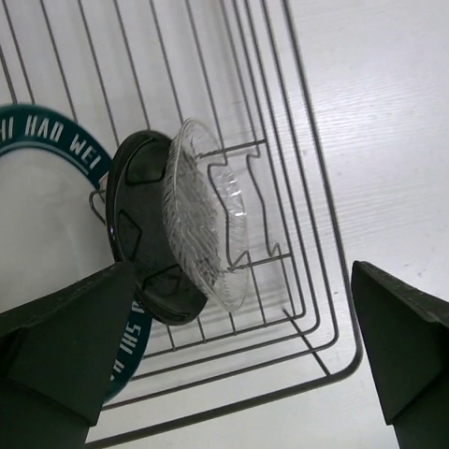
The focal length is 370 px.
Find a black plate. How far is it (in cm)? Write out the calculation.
Location: (165, 290)
Opposite edges: (128, 136), (170, 324)
Size in the image = √((170 − 128)² + (324 − 136)²) = 193 px
True size ≈ 13.3 cm
Depth = focal length × true size ÷ size in the image = 370 × 13.3 ÷ 193 = 25.5 cm
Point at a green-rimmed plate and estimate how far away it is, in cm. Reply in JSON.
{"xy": [28, 166], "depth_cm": 23.5}
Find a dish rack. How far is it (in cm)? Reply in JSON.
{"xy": [125, 65], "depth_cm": 33.8}
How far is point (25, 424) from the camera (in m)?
0.081
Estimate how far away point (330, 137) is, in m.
0.365
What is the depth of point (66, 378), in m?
0.099
